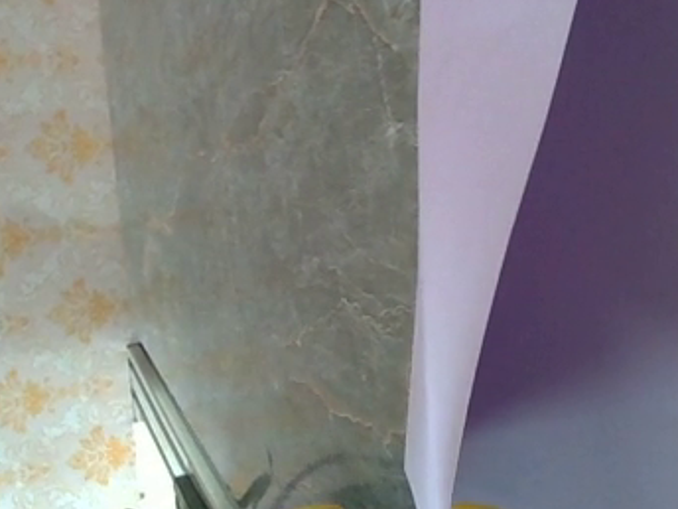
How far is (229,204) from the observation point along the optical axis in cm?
33.5

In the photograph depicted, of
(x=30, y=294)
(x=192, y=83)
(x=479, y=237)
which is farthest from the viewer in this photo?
(x=30, y=294)

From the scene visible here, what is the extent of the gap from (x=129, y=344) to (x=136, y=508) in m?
0.17

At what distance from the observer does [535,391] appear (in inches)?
5.51

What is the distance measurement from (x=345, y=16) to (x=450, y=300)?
0.287 ft

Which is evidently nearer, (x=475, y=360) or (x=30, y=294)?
(x=475, y=360)

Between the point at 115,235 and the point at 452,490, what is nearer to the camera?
the point at 452,490

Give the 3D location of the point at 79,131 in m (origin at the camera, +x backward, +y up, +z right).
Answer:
(-0.647, 0.101, -0.212)

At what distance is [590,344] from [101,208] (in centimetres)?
59.6

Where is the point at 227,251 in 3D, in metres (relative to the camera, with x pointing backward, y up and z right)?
(-0.350, 0.001, -0.049)

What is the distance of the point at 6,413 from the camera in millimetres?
678

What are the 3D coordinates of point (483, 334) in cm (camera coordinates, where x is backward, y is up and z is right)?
(-15.2, -1.6, 2.9)

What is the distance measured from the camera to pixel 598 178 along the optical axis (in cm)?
12.3

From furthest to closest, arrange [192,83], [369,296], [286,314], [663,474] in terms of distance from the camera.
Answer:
[192,83] > [286,314] > [369,296] > [663,474]

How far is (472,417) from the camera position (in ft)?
0.52

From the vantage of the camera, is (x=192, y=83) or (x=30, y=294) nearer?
(x=192, y=83)

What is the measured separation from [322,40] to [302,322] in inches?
3.84

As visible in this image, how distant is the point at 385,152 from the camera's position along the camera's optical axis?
0.637 feet

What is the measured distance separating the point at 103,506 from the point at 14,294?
22.0 cm

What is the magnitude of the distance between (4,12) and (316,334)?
0.48 m

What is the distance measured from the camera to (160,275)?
0.51m

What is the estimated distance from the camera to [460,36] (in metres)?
0.15

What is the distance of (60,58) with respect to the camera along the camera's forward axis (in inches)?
24.78
